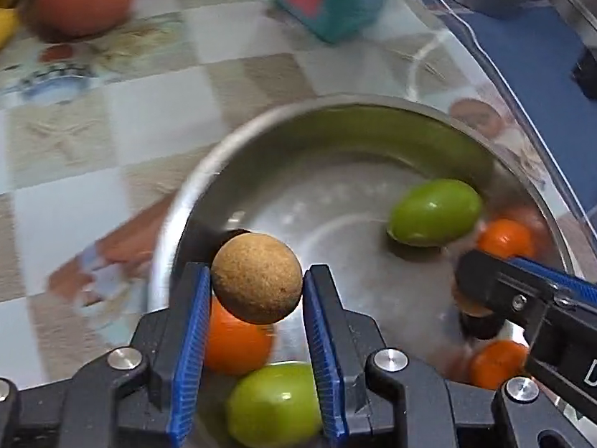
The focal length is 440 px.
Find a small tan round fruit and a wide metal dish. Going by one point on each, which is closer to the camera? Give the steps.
Small tan round fruit: pixel (257, 277), depth ≈ 11.3 cm
Wide metal dish: pixel (317, 174), depth ≈ 25.2 cm
Compare the depths: 11.3 < 25.2
Closer: small tan round fruit
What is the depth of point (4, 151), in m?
0.237
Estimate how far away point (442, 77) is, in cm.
31.5
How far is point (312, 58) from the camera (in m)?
0.307
